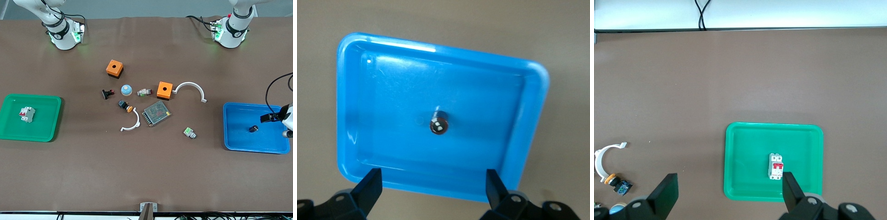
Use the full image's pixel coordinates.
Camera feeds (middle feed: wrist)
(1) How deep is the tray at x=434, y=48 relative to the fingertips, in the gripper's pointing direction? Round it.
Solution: It's 0.11 m.
